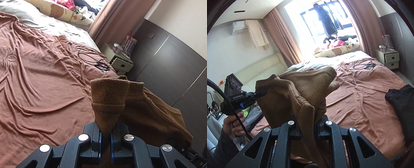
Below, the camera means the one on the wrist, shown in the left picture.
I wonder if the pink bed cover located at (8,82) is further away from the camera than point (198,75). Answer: No
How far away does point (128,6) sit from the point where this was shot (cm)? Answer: 155.3
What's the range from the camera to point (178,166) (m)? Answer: 0.052
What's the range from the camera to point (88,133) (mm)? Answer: 89
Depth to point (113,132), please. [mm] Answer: 91
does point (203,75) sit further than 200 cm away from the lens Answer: No
